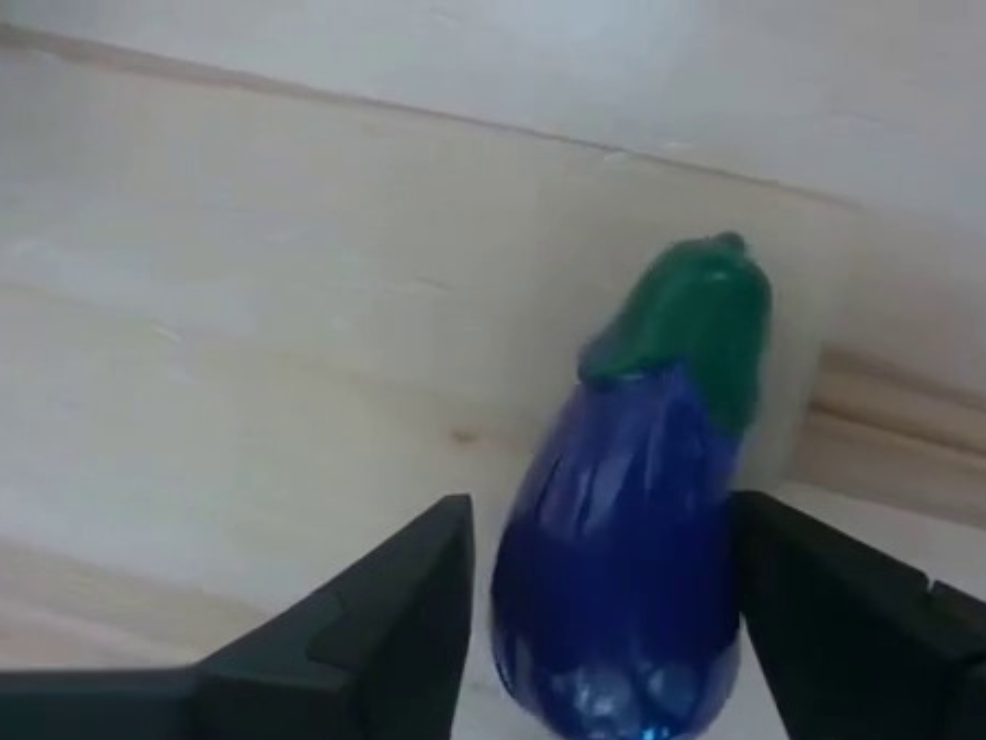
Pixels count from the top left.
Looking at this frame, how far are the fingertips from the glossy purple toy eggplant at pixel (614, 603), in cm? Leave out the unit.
1.7
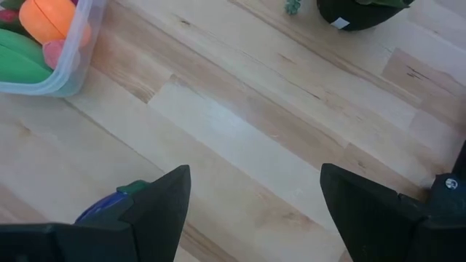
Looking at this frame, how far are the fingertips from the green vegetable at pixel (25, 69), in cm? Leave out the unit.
22.8
